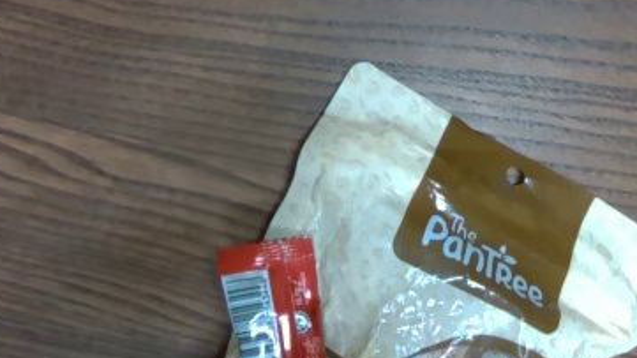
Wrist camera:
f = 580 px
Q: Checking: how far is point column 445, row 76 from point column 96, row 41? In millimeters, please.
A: 132 mm
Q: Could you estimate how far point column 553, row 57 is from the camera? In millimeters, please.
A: 226 mm
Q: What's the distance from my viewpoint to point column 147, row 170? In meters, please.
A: 0.225 m
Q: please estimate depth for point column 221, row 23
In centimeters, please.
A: 22.6 cm
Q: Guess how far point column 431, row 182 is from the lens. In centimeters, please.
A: 20.7 cm
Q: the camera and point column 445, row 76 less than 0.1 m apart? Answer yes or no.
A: no
